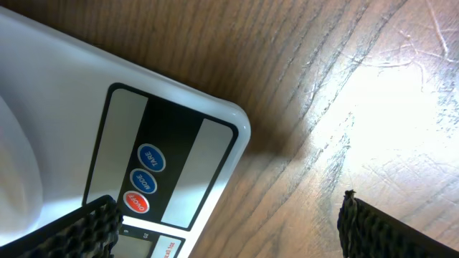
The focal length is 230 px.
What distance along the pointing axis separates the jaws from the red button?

17 mm.

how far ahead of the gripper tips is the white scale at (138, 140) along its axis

17 mm.

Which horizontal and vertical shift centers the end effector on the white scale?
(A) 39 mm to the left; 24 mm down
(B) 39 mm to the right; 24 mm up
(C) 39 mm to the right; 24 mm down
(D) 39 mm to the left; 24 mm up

(D) 39 mm to the left; 24 mm up

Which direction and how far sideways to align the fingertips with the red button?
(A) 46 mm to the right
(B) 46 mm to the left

(B) 46 mm to the left

